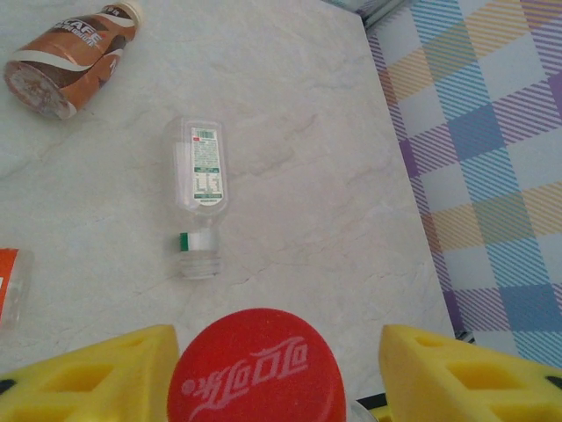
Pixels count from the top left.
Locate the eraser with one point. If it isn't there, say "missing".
missing
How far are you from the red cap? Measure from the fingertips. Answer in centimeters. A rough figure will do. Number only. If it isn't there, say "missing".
3
